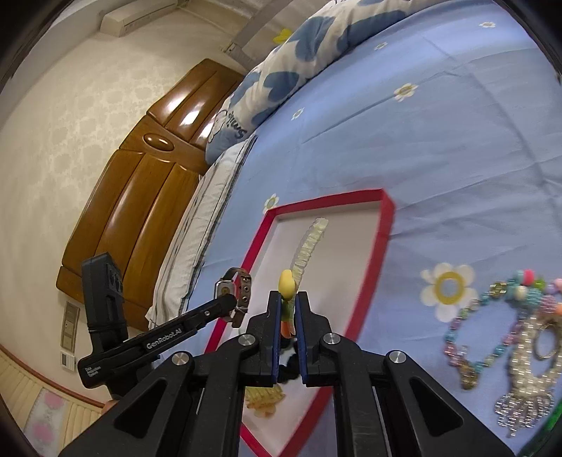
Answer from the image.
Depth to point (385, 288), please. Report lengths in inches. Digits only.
6.7
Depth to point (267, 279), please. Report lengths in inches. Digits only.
12.4
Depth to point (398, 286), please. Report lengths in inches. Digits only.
6.4
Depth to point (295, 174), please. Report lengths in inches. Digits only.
15.6
